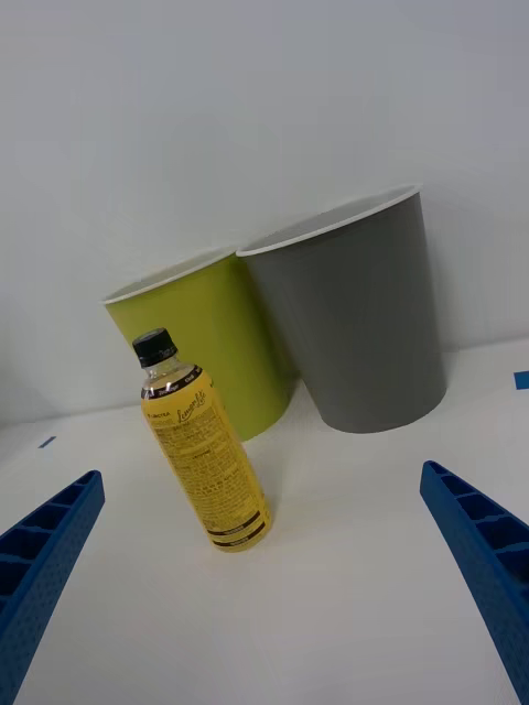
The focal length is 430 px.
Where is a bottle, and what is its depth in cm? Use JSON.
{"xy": [184, 410], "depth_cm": 33.6}
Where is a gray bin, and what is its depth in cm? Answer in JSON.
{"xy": [357, 306], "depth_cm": 41.1}
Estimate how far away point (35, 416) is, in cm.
97.5
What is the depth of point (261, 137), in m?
0.54
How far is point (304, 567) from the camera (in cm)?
34.4
